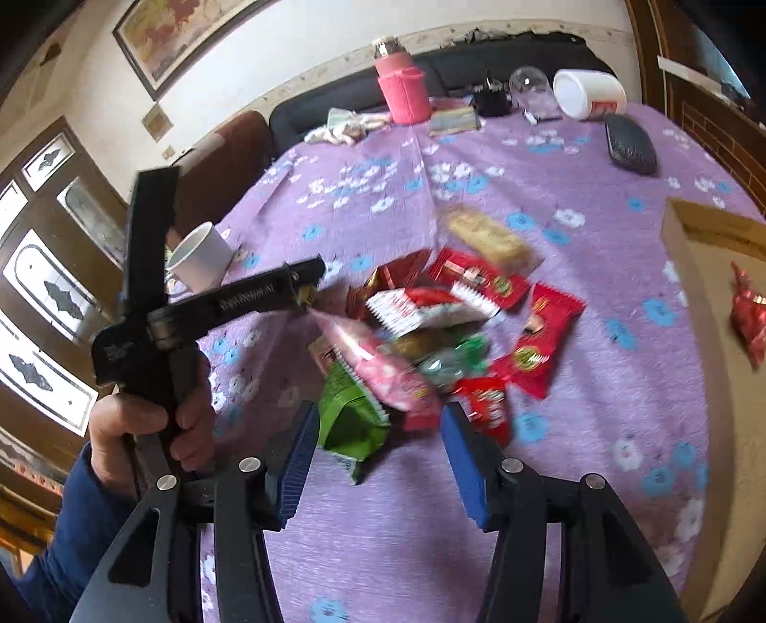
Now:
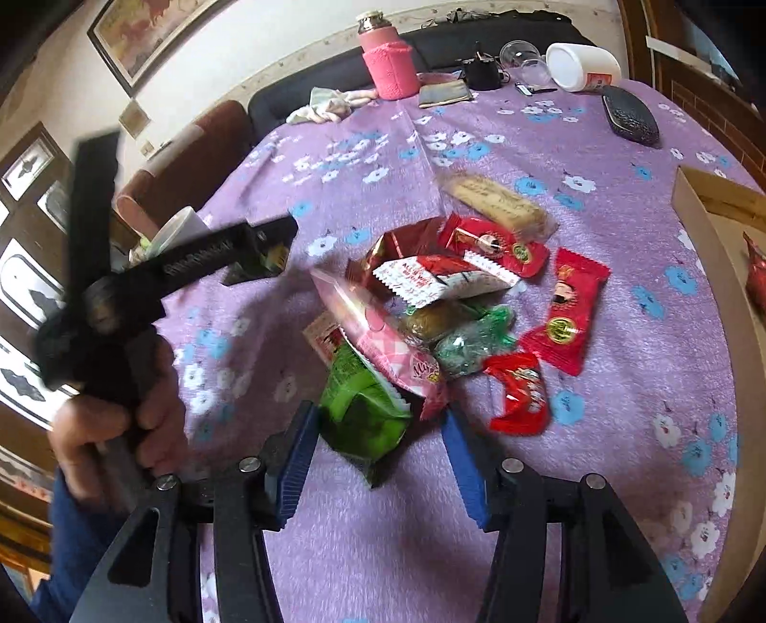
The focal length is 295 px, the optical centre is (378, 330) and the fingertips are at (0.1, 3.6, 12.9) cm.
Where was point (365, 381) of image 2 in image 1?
[353, 394]
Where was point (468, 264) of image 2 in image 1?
[452, 296]
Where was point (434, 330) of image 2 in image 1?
[417, 353]
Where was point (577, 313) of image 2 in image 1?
[545, 343]
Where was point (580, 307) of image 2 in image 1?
[549, 338]
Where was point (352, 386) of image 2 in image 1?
[342, 397]
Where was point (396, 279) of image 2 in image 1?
[385, 309]
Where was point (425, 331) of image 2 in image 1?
[409, 353]
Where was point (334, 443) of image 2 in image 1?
[325, 444]
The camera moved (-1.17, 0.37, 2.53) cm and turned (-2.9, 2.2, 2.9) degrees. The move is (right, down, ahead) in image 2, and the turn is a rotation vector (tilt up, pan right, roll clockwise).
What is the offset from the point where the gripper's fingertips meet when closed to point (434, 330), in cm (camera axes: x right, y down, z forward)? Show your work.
Same point in image 1: (417, 353)
Lens distortion: small
Without the rotation = (417, 353) rotated by (2.9, -2.2, -2.9) degrees = (406, 336)
Disparity in x = 406 - 434 = -28 px
Pixels from centre = 406 - 378 = 28 px
Depth = (focal length * move right - pixels from centre * move ahead) / disparity = (295 * (-1.17) - 28 * 2.53) / (-28) = (-345.15 - 70.84) / (-28) = -415.99 / (-28) = 14.9 cm
Right of the camera = (x - centre x) * depth / focal length = (434 - 378) * 14.9 / 295 = 2.8 cm
Down from the camera = (y - centre y) * depth / focal length = (330 - 330) * 14.9 / 295 = 0.0 cm
From the fingertips = (right, down, depth) - fingertips = (2.8, 0.0, 14.9) - (0.1, 3.6, 12.9) = (2.7, -3.6, 2.0) cm
If I closed now, would that point be between the fingertips? no
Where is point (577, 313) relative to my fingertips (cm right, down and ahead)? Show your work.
Same point in image 1: (545, 343)
Lens distortion: too large to triangulate
Estimated depth ≈ 11.7 cm
Right of the camera ≈ 9.5 cm
Down from the camera ≈ -0.8 cm
From the fingertips = (right, down, depth) - fingertips = (9.5, -0.8, 11.7) - (0.1, 3.6, 12.9) = (9.4, -4.4, -1.2) cm
If I closed now, would that point be between the fingertips? no
